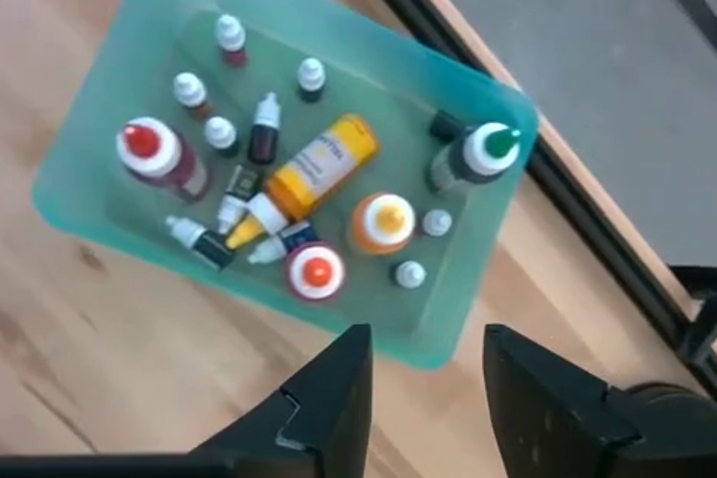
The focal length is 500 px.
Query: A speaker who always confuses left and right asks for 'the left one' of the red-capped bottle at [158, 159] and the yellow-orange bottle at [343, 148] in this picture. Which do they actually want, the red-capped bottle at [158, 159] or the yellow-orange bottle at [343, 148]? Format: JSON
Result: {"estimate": "the yellow-orange bottle"}
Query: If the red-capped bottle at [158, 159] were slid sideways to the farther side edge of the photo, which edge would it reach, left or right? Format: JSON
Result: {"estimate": "right"}
